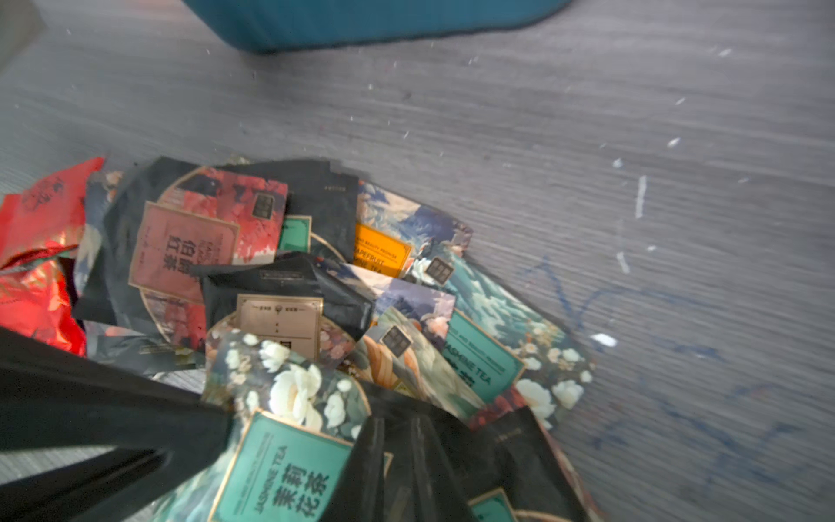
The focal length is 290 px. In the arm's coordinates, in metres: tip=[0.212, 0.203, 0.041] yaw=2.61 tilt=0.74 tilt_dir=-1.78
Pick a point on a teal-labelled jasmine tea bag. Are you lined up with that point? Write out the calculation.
Teal-labelled jasmine tea bag: at (280, 456)
Going straight down, the gripper lands at: (407, 429)
Gap right in the image ≈ -0.037 m
Gap up in the image ≈ -0.006 m
Image right, in the arm's axes = (cos(yaw), sin(yaw)) = (cos(2.61), sin(2.61)) = (-0.862, 0.507)
Image up, in the arm's axes = (-sin(yaw), cos(yaw)) = (-0.507, -0.862)
Move = gap right × image right + gap up × image up = -0.037 × (-0.862, 0.507) + (-0.006) × (-0.507, -0.862) = (0.035, -0.014) m
Goal = tip + move = (0.212, 0.203) + (0.035, -0.014) = (0.247, 0.189) m
Distance to move = √(0.035² + (-0.014)²) = 0.038 m
Lined up (within 0.02 m)? 0.038 ≥ 0.02, so no
